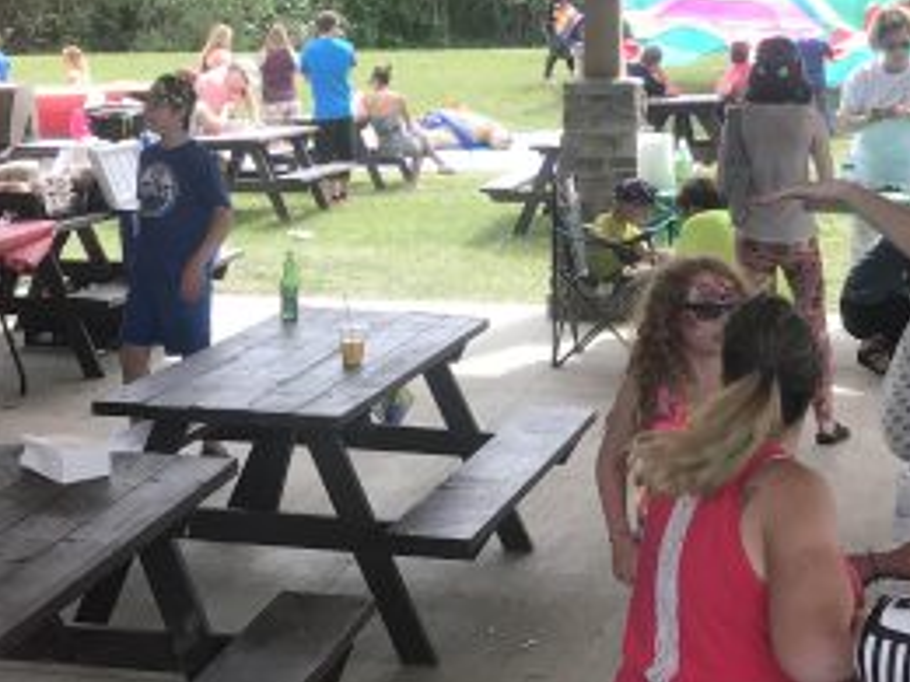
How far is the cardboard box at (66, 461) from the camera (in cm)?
451.6
